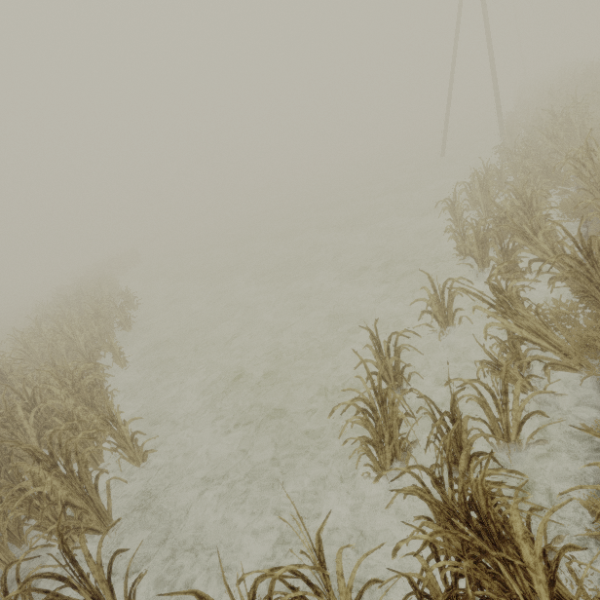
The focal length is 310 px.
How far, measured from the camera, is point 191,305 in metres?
14.6

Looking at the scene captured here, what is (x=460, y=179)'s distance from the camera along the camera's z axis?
17.1 metres

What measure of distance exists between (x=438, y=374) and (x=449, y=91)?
73.2 feet

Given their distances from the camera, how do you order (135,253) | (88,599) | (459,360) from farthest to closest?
(135,253)
(459,360)
(88,599)

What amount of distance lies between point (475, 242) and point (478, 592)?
6.25 m

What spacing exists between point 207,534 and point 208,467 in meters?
1.16

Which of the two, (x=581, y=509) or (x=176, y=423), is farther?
(x=176, y=423)

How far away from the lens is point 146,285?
22.9 meters

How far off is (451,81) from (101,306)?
24.0 m

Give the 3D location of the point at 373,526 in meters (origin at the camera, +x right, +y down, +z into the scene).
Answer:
(0.87, 2.68, 3.73)

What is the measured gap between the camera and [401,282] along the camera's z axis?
9.03 m

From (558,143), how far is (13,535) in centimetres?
1575

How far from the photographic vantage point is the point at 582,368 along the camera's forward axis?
397cm

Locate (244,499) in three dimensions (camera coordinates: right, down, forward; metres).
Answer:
(-0.80, 2.89, 4.54)

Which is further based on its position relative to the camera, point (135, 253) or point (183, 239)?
point (183, 239)

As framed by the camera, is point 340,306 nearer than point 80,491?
No

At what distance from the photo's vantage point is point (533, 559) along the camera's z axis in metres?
1.99

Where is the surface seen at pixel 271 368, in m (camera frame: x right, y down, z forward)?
(-0.70, 1.67, 7.59)

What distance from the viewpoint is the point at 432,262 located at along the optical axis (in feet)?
31.0

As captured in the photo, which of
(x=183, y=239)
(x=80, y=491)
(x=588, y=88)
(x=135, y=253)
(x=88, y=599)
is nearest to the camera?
(x=88, y=599)

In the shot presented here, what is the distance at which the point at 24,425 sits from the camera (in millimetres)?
5629
